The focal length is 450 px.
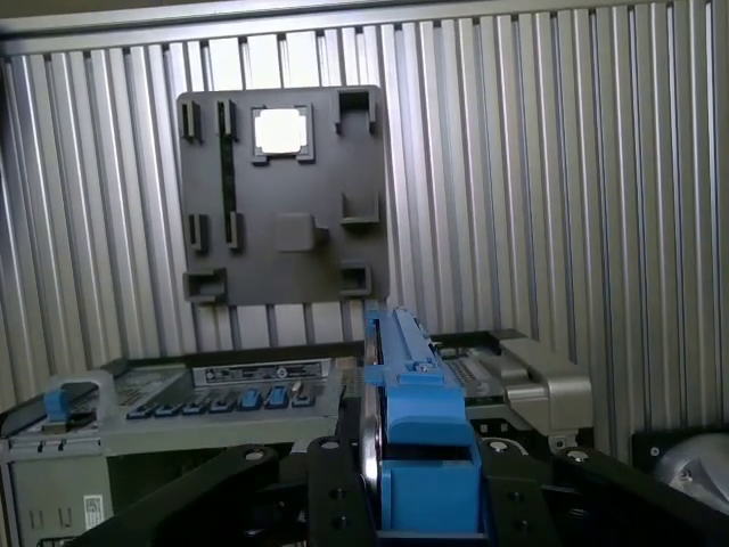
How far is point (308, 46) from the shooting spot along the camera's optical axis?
45.3cm

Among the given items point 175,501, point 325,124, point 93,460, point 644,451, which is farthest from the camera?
point 644,451

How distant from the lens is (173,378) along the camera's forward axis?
1.359 feet

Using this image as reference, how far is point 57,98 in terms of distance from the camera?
45.2 cm

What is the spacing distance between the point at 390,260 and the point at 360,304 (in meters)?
0.06

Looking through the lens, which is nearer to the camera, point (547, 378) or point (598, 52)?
point (547, 378)

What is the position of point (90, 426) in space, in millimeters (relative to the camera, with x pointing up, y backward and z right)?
(-102, -312, -191)

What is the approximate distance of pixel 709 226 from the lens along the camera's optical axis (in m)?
0.47

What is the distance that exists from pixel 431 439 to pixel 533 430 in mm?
247

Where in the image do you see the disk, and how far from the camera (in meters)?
[412, 388], 0.116 meters

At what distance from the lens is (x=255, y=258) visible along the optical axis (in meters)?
0.46

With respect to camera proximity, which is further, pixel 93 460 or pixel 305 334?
pixel 305 334

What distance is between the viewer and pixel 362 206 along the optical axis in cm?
45.4

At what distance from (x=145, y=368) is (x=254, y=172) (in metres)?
0.23

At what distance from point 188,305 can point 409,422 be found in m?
0.40

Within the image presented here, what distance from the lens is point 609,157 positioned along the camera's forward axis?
46.3 cm

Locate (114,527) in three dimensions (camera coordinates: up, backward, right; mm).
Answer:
(-44, -79, -44)

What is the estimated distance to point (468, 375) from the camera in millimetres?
363
